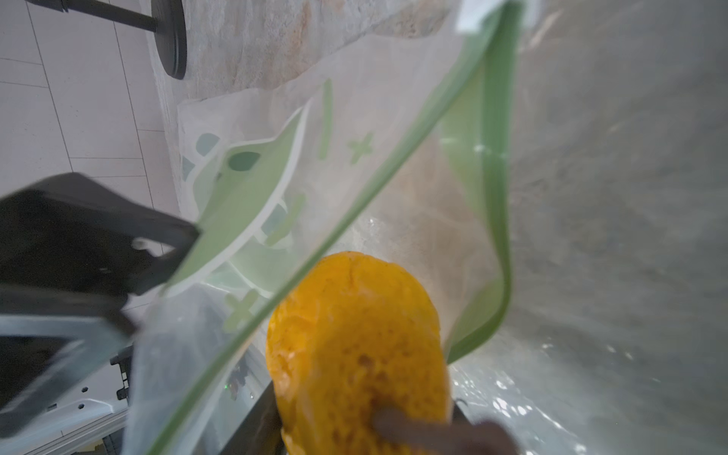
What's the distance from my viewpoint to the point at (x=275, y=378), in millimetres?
70 mm
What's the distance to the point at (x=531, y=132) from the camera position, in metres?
0.093 m
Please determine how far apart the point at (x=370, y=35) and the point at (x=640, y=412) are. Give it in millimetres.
185 mm
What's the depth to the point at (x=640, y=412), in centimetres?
8.6 cm
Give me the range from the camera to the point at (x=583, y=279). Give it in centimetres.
9.0 cm
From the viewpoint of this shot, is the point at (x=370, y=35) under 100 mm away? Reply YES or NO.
NO
